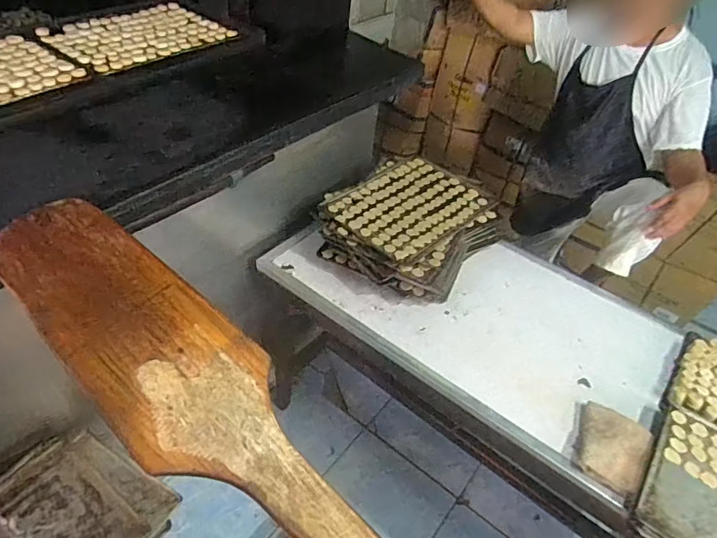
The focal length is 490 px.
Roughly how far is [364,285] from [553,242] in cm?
96.3

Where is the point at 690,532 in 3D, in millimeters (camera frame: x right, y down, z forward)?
(612, 488, 946)

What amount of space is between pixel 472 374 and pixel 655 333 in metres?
0.561

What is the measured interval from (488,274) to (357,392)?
0.830 m

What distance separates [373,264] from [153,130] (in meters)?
0.637

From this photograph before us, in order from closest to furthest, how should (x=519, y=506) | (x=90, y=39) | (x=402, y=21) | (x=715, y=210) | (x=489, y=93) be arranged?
(x=90, y=39)
(x=402, y=21)
(x=519, y=506)
(x=715, y=210)
(x=489, y=93)

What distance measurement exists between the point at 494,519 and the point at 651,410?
782mm

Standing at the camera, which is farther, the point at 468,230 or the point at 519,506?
the point at 519,506

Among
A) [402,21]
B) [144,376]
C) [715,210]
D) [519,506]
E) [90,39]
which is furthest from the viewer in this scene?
[715,210]

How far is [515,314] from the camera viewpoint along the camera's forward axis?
1.370 m

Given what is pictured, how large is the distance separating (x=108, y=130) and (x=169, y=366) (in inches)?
18.64

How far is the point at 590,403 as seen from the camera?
117.2 centimetres

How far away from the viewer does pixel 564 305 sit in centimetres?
140.2

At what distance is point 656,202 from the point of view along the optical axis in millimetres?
1454

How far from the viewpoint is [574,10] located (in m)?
1.781

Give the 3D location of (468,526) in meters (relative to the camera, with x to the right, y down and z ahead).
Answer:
(0.375, 0.883, 1.696)

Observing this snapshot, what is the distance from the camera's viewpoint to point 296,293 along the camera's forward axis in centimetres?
137.7

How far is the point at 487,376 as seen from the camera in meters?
1.179

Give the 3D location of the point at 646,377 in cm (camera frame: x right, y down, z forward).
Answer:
(69.7, 26.4, 123.7)

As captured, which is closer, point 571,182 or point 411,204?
point 411,204

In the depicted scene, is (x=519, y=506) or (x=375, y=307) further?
(x=519, y=506)

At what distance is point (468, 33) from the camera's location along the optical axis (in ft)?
8.274

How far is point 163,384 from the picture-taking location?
1.882ft
